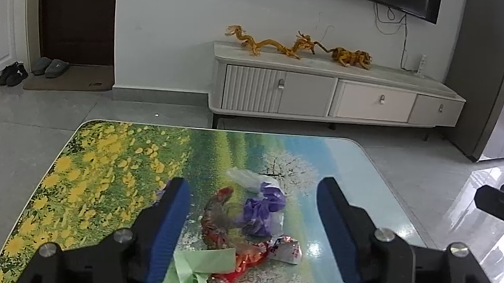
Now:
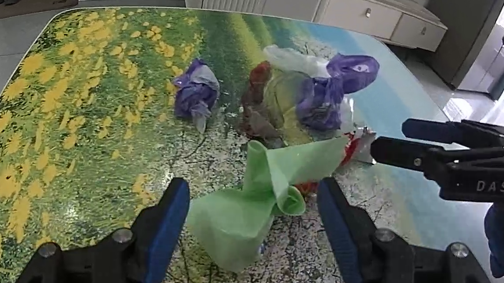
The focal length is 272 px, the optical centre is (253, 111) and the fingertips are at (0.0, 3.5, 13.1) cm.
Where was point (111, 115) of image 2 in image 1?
[112, 212]
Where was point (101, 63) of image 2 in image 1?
[111, 173]
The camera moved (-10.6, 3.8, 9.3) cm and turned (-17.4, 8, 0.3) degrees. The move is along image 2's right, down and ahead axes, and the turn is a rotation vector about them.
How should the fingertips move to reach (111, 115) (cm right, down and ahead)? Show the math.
In image 1: (112, 212)
Lens distortion: too large to triangulate
Depth ≈ 21.1 cm
Right of the camera ≈ -12.2 cm
Down from the camera ≈ 0.3 cm
From the fingertips = (right, down, depth) - fingertips = (-12.2, 0.3, 21.1) - (0.0, 3.5, 13.1) = (-12.2, -3.2, 8.0) cm
Would the fingertips close on that exact spot? no
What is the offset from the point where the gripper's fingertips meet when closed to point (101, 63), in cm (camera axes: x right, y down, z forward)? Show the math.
In image 1: (111, 173)
Lens distortion: too large to triangulate
Depth ≈ 25.8 cm
Right of the camera ≈ -16.5 cm
Down from the camera ≈ -5.2 cm
From the fingertips = (right, down, depth) - fingertips = (-16.5, -5.2, 25.8) - (0.0, 3.5, 13.1) = (-16.5, -8.7, 12.7) cm
Would the fingertips close on that exact spot? no
